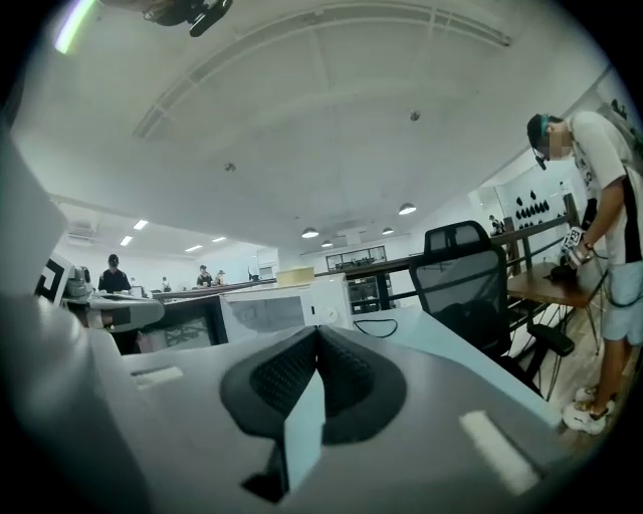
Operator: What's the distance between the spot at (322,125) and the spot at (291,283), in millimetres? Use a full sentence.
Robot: In the real scene, the spot at (322,125) and the spot at (291,283) are separated by 2895 millimetres, point to point.
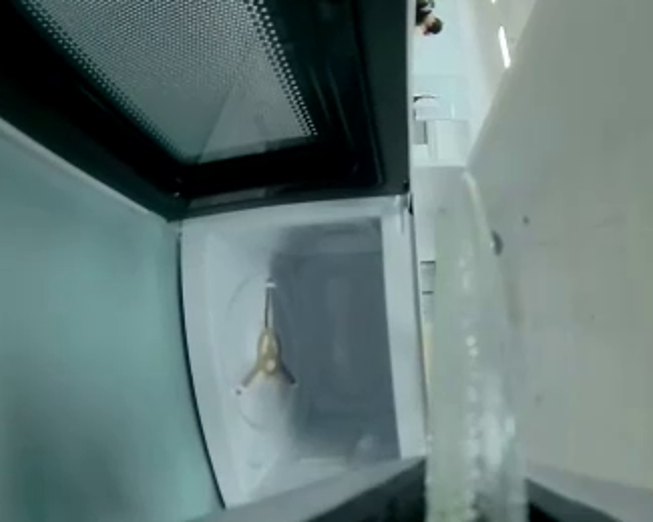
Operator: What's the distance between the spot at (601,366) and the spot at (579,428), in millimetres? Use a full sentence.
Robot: In the real scene, the spot at (601,366) and the spot at (579,428) are separated by 1099 millimetres, point to point.
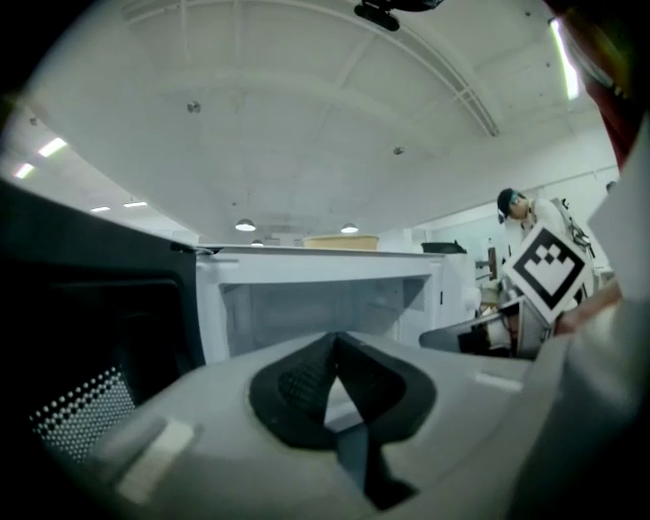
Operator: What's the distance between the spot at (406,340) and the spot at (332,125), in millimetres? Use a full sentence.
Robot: In the real scene, the spot at (406,340) and the spot at (332,125) are separated by 3121 millimetres, point to point.
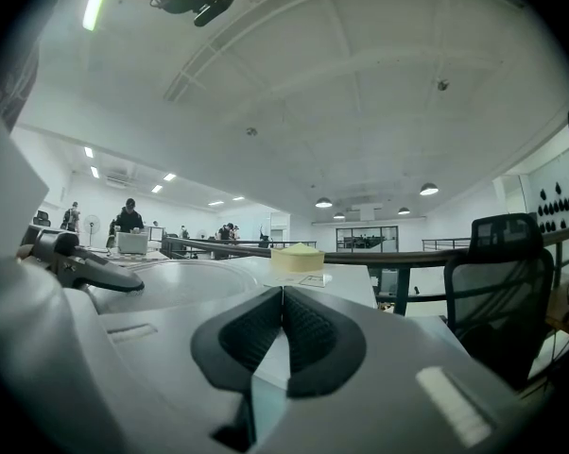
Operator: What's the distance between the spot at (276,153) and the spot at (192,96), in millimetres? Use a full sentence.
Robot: In the real scene, the spot at (276,153) and the spot at (192,96) are separated by 2339 millimetres, point to point.
